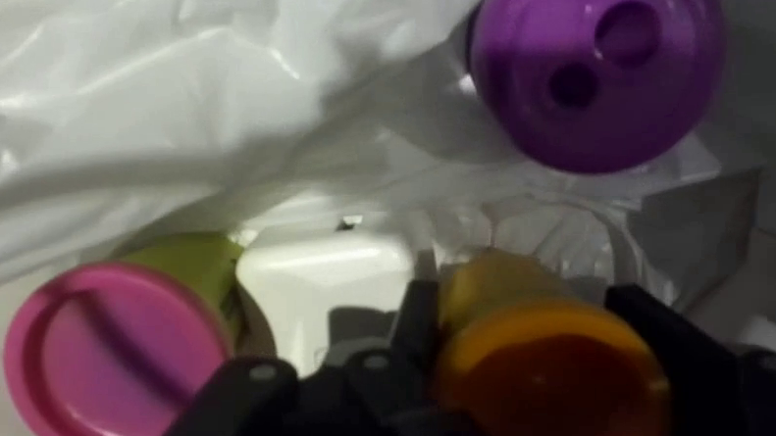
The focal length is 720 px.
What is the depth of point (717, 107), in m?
0.171
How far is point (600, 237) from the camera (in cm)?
19.3
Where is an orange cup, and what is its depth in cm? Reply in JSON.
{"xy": [547, 396], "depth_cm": 13.1}
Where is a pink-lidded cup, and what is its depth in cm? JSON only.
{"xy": [117, 363], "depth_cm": 15.7}
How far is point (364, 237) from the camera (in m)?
0.175
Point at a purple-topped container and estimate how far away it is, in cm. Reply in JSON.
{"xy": [597, 47], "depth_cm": 12.8}
